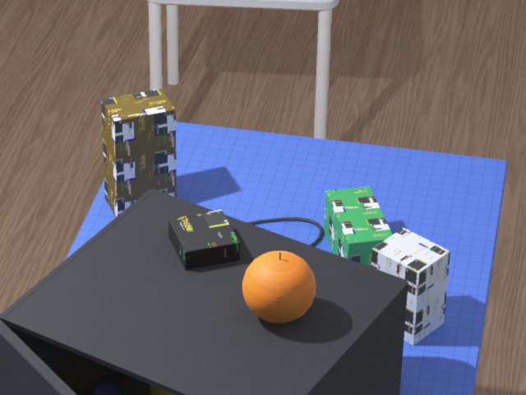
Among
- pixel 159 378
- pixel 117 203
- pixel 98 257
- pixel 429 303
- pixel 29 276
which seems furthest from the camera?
pixel 29 276

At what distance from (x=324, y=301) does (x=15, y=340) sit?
14.22 inches

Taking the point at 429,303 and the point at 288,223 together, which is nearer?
the point at 429,303

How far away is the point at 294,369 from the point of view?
6.592ft

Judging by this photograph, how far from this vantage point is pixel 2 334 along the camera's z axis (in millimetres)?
2051

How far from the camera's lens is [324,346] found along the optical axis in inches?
80.43

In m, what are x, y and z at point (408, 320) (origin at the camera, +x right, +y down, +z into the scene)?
(0.192, 0.163, 2.389)

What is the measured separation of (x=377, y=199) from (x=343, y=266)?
0.530m

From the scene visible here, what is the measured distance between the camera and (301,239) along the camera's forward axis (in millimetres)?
2601

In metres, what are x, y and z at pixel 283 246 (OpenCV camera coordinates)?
(0.025, 0.060, 2.203)

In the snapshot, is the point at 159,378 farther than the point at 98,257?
No

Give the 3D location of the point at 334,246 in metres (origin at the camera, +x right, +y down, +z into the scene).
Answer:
(0.101, 0.069, 2.565)

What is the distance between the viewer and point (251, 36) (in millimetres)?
4780

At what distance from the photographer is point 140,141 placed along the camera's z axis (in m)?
2.571

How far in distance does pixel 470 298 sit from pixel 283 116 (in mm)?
1999

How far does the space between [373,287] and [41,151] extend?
2.269 metres

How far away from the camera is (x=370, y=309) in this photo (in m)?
2.101

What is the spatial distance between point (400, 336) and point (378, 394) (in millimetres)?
75

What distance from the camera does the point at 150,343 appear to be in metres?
2.042

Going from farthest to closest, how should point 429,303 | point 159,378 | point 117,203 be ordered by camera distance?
point 117,203
point 429,303
point 159,378

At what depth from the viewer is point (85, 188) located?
416.7 centimetres

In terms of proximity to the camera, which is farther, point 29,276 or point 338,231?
point 29,276

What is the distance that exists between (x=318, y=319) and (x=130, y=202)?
0.610 metres
